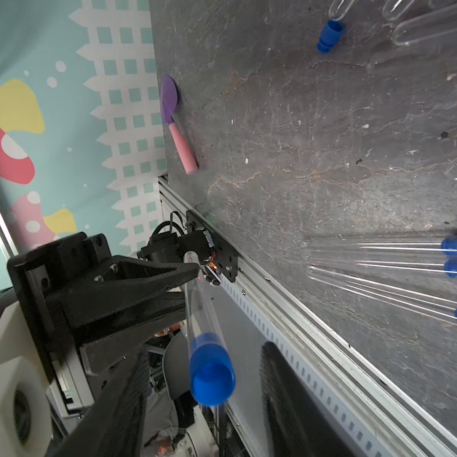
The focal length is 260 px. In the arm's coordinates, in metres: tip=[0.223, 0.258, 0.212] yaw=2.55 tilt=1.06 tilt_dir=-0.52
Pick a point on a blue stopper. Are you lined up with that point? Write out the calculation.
Blue stopper: pixel (333, 29)
Where the gripper would land if it went straight down: (203, 367)
Gap right in the picture ≈ -0.126 m, after correcting for the viewing angle (in raw pixels, the point is right of the landing spot)
Gap up in the picture ≈ 0.115 m
Picture right, in the arm's axes = (cos(yaw), sin(yaw)) = (cos(2.55), sin(2.55)) = (-0.830, 0.558)
Picture up, in the arm's axes = (-sin(yaw), cos(yaw)) = (-0.558, -0.830)
Move = gap right × picture right + gap up × picture up = -0.126 × (-0.830, 0.558) + 0.115 × (-0.558, -0.830) = (0.040, -0.166) m
Goal = tip + move = (0.223, 0.258) + (0.040, -0.166) = (0.263, 0.092) m
Distance to move = √(0.040² + (-0.166)²) = 0.171 m
Lined up (within 0.02 m)? 0.171 ≥ 0.02, so no
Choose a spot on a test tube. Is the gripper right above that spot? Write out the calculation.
Test tube: pixel (445, 310)
Where the gripper would land if it went straight down: (203, 367)
Gap right in the picture ≈ 0.017 m
Gap up in the picture ≈ -0.066 m, after correcting for the viewing angle (in raw pixels, the point is above the landing spot)
Picture right, in the arm's axes = (cos(yaw), sin(yaw)) = (cos(2.55), sin(2.55)) = (-0.830, 0.558)
Picture up, in the arm's axes = (-sin(yaw), cos(yaw)) = (-0.558, -0.830)
Move = gap right × picture right + gap up × picture up = 0.017 × (-0.830, 0.558) + (-0.066) × (-0.558, -0.830) = (0.023, 0.064) m
Goal = tip + move = (0.223, 0.258) + (0.023, 0.064) = (0.246, 0.322) m
Distance to move = √(0.023² + 0.064²) = 0.068 m
Lined up (within 0.02 m)? 0.068 ≥ 0.02, so no
